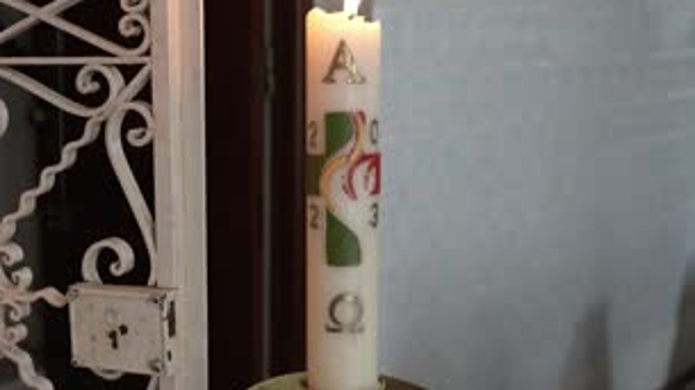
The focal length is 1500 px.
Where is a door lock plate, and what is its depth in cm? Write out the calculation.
Position in the image: (121, 327)
Edge pixels: (69, 315), (174, 338)
Apparent size = √((174 − 69)² + (338 − 315)²) = 107 px
Actual size ≈ 13.0 cm
Depth = focal length × actual size ÷ apparent size = 1500 × 13.0 ÷ 107 = 182.2 cm
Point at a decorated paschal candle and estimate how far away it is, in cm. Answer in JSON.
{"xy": [342, 192], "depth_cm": 128.9}
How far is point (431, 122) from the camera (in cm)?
250.6
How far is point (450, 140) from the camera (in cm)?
256.8
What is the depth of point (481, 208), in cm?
269.5
